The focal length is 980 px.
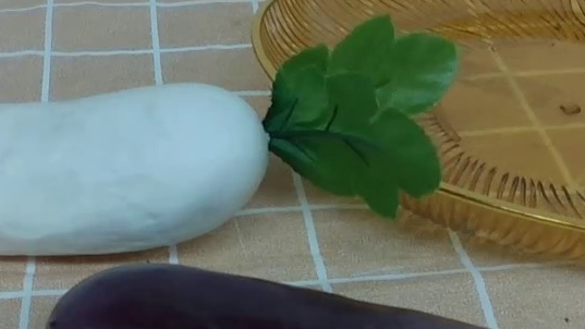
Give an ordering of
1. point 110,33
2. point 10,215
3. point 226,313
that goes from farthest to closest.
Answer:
point 110,33 → point 10,215 → point 226,313

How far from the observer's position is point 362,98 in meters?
0.313

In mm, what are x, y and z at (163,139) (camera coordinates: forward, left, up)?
(292, 38, 7)

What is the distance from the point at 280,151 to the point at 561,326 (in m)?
0.102

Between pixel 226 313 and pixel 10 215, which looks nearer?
pixel 226 313

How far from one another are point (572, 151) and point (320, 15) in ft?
0.372

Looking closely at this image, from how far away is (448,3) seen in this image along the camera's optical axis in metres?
0.455

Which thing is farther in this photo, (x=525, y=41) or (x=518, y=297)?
(x=525, y=41)

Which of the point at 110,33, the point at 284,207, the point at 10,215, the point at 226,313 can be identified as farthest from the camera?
the point at 110,33

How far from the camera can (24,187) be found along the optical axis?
0.291 m

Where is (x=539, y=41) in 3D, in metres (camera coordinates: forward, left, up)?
(0.452, -0.106, 0.052)

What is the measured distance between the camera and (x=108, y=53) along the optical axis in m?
0.429

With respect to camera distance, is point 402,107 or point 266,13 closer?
point 402,107

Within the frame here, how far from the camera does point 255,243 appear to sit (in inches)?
13.12

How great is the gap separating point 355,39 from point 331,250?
6.9cm

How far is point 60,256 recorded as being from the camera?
0.320 metres

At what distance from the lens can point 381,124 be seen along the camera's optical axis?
31.1cm

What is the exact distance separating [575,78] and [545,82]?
0.014 meters

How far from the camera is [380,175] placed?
31.5 centimetres

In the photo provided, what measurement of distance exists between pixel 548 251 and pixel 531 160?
7.2cm

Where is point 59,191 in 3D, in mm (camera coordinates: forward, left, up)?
(290, 70, -8)

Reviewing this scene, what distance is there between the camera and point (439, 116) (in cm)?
40.4

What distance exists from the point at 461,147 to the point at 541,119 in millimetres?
41
